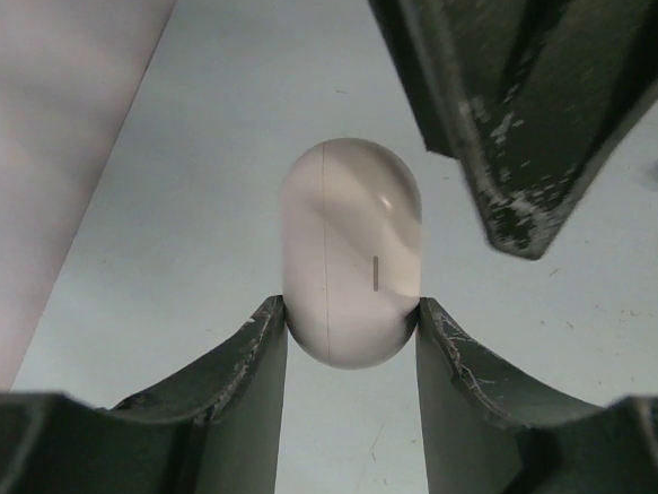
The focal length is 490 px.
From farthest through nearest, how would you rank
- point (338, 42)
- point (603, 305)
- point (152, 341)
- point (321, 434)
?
point (152, 341)
point (338, 42)
point (321, 434)
point (603, 305)

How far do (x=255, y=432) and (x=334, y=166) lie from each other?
66mm

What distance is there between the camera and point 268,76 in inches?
18.39

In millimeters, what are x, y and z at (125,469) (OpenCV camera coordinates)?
(-19, 21, 47)

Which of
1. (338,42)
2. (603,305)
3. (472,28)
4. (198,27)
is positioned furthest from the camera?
(198,27)

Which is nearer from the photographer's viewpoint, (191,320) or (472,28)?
(472,28)

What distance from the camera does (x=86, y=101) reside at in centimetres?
50.8

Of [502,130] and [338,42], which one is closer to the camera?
[502,130]

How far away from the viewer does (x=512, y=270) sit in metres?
0.345

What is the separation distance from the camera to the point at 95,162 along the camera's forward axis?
0.542 m

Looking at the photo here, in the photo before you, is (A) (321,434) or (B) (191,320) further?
(B) (191,320)

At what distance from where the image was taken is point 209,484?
0.062m

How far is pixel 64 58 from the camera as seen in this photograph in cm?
47.6

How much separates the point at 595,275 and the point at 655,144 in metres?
0.099

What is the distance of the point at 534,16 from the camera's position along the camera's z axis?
0.075m

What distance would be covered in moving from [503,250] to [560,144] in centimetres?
2.4

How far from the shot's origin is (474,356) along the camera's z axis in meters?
0.096

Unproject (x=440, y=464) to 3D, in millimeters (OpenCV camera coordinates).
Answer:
(21, 41, 91)

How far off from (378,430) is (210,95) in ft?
1.159

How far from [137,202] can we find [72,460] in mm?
514

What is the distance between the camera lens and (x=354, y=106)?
422mm

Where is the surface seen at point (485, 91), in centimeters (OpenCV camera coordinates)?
(2.7, -2.6, 8.1)

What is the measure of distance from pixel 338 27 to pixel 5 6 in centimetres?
28.0
